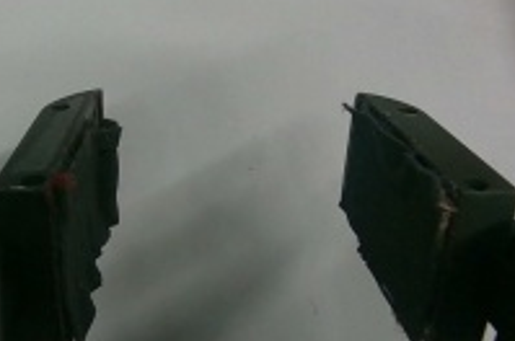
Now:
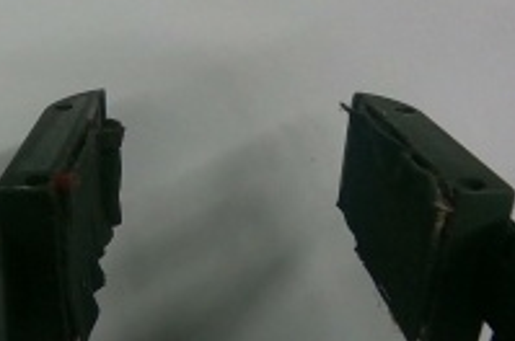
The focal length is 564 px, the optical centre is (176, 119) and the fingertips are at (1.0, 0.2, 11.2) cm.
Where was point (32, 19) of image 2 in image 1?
[14, 25]
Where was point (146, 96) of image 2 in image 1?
[137, 101]
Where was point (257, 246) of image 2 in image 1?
[248, 250]
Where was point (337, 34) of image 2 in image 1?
[310, 41]
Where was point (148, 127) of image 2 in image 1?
[141, 132]
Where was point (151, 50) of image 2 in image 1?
[138, 55]
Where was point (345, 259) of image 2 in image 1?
[333, 263]
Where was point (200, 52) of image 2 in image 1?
[186, 58]
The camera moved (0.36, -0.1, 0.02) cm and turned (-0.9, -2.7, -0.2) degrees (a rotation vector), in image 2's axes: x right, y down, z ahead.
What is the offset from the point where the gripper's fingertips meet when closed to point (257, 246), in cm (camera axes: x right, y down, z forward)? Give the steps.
Match in image 1: (248, 250)
Lens distortion: small
With the camera's turn undone = (248, 250) rotated by (0.9, 2.7, 0.2) degrees = (274, 242)
Shift in x = 274 - 257 = 17 px
Pixels from centre = 274 - 176 = 98 px
Depth = (focal length × move right - pixels from centre × move ahead) / shift = (564 × 0.36 - 98 × 0.02) / 17 = (203.04 - 1.96) / 17 = 201.08 / 17 = 11.8 cm
Right of the camera = (x - centre x) × depth / focal length = (257 - 176) × 11.8 / 564 = 1.7 cm
Down from the camera = (y - centre y) × depth / focal length = (246 - 119) × 11.8 / 564 = 2.7 cm
Offset = (right, down, depth) - fingertips = (1.7, 2.7, 11.8) - (1.0, 0.2, 11.2) = (0.7, 2.5, 0.6) cm
If I closed now, would that point be between the fingertips? no
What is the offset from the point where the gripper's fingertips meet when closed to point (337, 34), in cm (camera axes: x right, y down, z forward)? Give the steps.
Match in image 1: (310, 41)
Lens distortion: small
With the camera's turn undone = (310, 41) rotated by (0.9, 2.7, 0.2) degrees = (339, 31)
Shift in y = 31 - 34 = -3 px, too small to triangulate
Depth by eye ≈ 14.5 cm
Right of the camera = (x - centre x) × depth / focal length = (337 - 176) × 14.5 / 564 = 4.1 cm
Down from the camera = (y - centre y) × depth / focal length = (34 - 119) × 14.5 / 564 = -2.2 cm
Offset = (right, down, depth) - fingertips = (4.1, -2.2, 14.5) - (1.0, 0.2, 11.2) = (3.1, -2.4, 3.3) cm
If I closed now, would that point be between the fingertips? no
